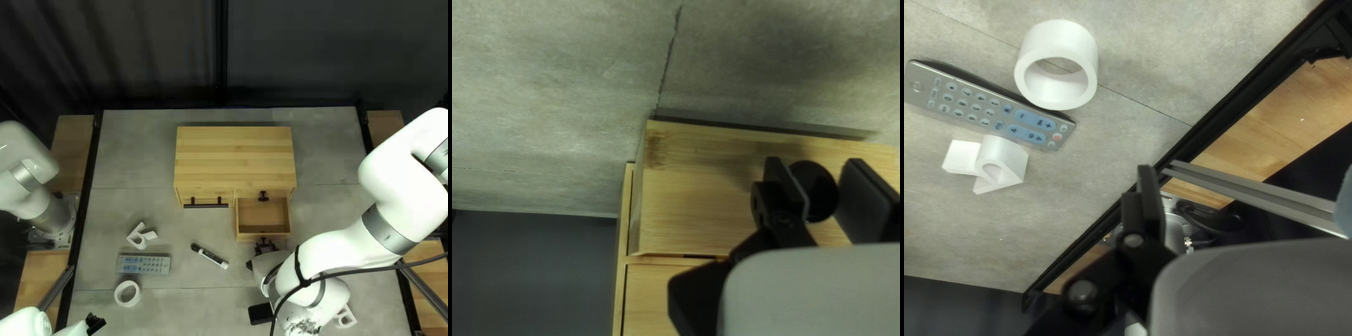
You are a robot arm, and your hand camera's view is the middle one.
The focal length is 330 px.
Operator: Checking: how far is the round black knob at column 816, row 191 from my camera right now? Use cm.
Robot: 15.6 centimetres
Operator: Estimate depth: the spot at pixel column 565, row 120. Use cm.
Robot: 21.5 centimetres
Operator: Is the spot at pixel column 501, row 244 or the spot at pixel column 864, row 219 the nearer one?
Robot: the spot at pixel column 864, row 219
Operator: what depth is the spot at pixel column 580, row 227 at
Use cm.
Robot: 65.1 centimetres
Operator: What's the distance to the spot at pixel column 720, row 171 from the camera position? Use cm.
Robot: 17.6 centimetres
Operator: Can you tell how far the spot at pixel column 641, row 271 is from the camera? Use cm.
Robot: 26.1 centimetres
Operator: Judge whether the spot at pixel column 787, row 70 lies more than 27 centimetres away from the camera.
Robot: no
